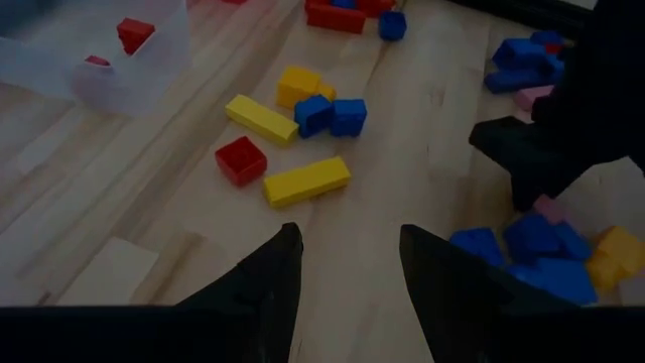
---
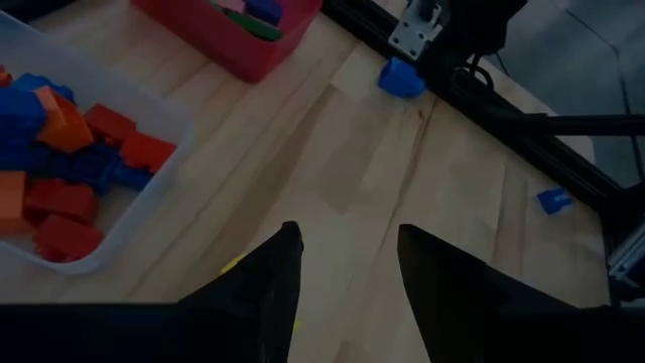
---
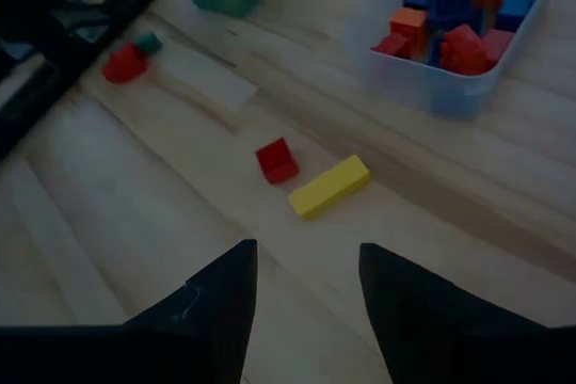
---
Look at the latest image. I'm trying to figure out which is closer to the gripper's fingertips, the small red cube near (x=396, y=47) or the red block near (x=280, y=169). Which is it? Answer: The red block.
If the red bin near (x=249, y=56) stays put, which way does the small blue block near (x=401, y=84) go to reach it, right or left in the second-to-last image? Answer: Left.
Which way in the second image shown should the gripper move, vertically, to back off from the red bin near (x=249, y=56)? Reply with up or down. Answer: Down.
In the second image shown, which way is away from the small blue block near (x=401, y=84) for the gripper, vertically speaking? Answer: Down.
